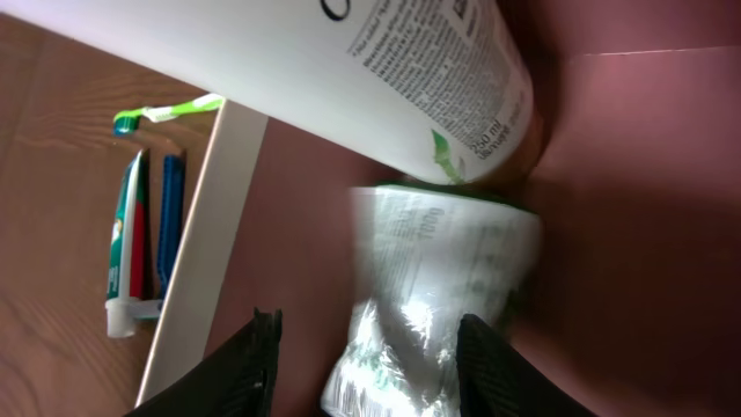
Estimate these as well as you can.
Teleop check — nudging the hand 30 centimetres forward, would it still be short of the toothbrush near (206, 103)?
no
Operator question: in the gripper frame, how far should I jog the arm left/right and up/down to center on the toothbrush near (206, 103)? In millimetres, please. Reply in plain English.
The alignment correction needed for the toothbrush near (206, 103) in the gripper's own frame is 111 millimetres left and 29 millimetres up.
